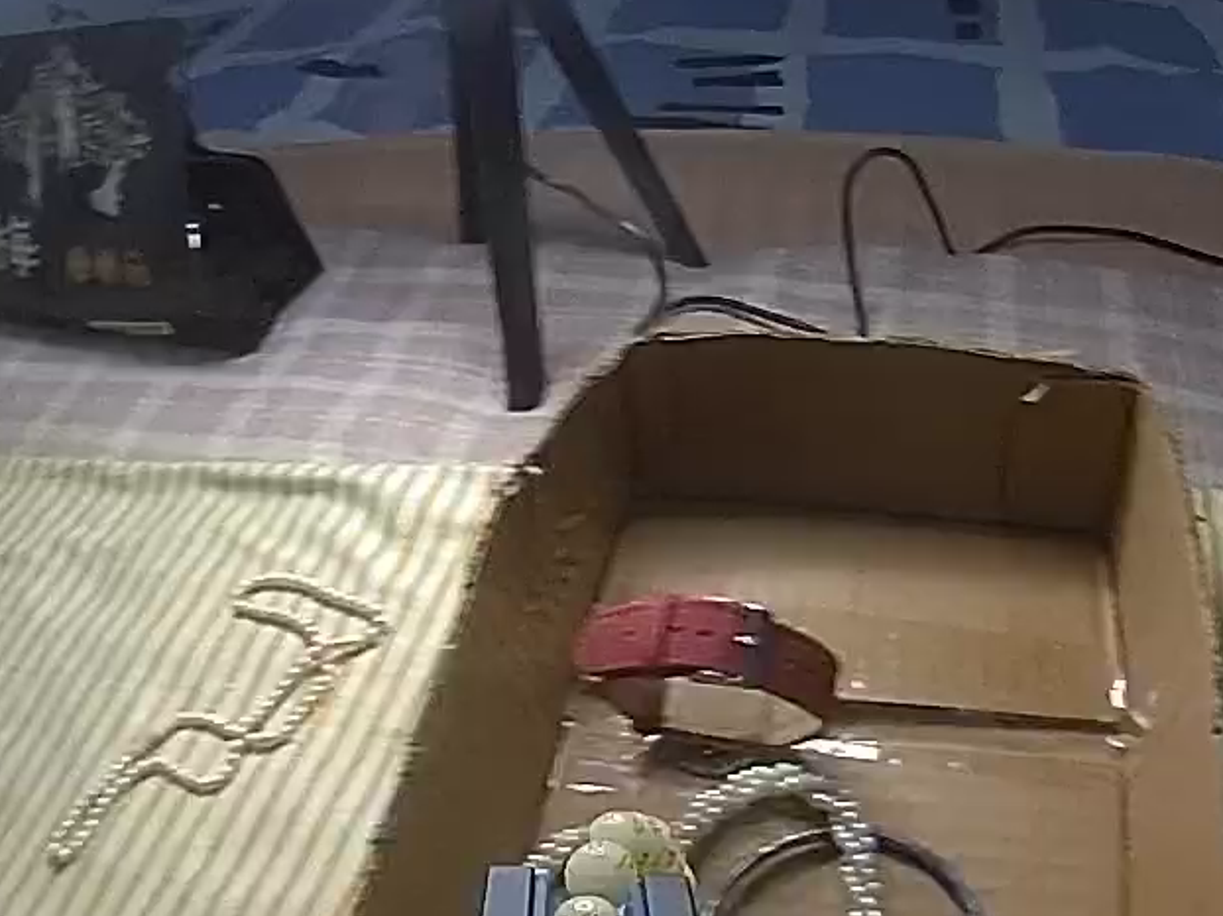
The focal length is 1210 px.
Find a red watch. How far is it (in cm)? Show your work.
Pixel: (647, 641)
Opposite edges: (575, 665), (832, 656)
Apparent size = sqrt((832 - 575)^2 + (665 - 656)^2) = 257 px
Actual size ≈ 6.2 cm
Depth = focal length * actual size / apparent size = 1210 * 6.2 / 257 = 29.2 cm
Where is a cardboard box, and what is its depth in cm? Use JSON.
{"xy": [974, 525], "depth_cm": 36.1}
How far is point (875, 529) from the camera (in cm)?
36.6
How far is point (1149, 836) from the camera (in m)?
0.27
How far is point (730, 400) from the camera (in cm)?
36.0
